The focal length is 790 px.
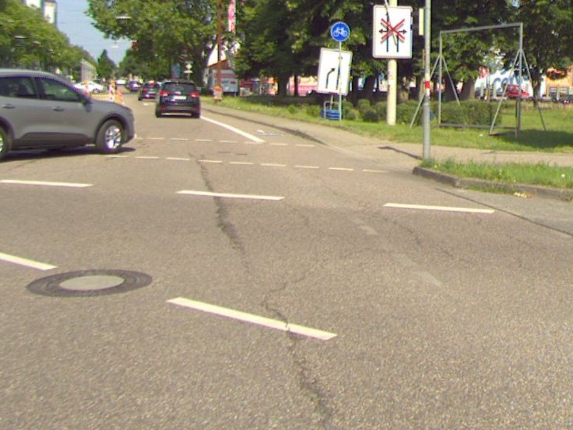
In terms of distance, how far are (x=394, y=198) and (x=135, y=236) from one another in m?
3.79

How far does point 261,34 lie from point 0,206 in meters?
40.1

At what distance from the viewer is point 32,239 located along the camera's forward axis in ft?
26.2

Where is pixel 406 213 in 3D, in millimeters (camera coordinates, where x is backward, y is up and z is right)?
(-9480, 12, 1450)

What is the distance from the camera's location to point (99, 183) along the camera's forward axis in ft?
39.8

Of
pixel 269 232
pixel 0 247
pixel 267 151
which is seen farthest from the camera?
pixel 267 151

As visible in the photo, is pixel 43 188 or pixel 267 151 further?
pixel 267 151

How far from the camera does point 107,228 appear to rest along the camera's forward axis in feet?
28.4

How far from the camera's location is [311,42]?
43778 mm

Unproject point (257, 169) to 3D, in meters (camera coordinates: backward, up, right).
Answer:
(-14.31, 0.78, -0.47)

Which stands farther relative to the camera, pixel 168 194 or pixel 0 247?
pixel 168 194

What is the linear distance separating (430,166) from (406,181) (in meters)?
1.30

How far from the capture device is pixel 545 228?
8.32 metres

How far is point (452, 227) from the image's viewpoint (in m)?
8.41

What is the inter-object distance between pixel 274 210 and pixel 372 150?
897 cm

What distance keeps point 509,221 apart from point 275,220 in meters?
2.66

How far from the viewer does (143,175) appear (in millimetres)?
13150

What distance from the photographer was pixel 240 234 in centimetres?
826

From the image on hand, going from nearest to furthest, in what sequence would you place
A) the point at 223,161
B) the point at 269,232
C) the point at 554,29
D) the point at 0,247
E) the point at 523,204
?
the point at 0,247 < the point at 269,232 < the point at 523,204 < the point at 223,161 < the point at 554,29

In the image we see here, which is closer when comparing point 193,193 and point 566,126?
point 193,193

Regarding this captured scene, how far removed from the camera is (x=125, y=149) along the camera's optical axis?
716 inches

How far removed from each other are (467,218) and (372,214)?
3.72ft

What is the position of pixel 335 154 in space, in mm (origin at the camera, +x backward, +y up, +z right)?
(-17476, 1267, 1105)
